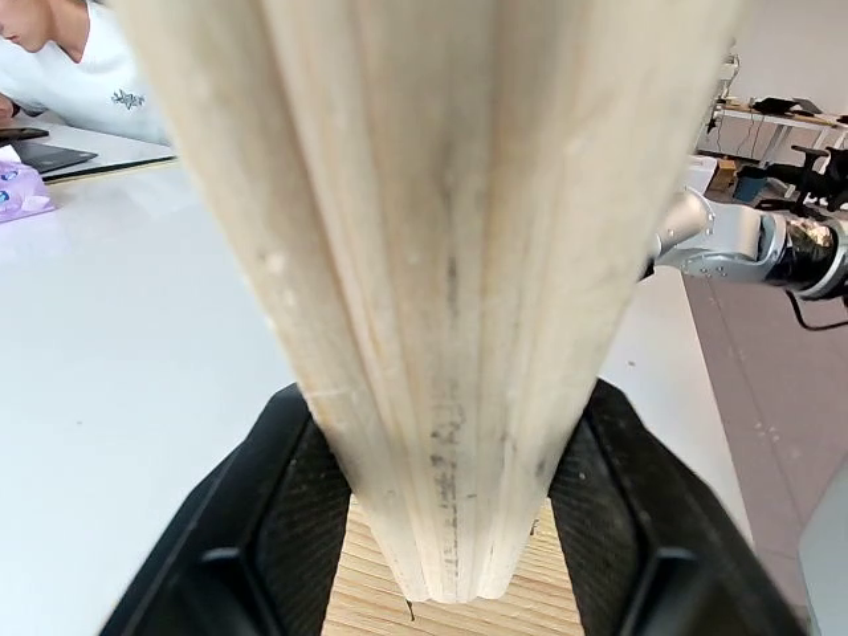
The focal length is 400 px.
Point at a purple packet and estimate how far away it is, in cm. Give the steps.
Position in the image: (24, 198)
Endpoints: (27, 166), (27, 216)
Size in pixels = 216 − 166 = 50 px
True size ≈ 7.3 cm
Distance = focal length × true size ÷ size in pixels = 400 × 7.3 ÷ 50 = 58.4 cm
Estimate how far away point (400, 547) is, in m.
0.10
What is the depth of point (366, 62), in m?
0.04
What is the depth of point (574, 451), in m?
0.07
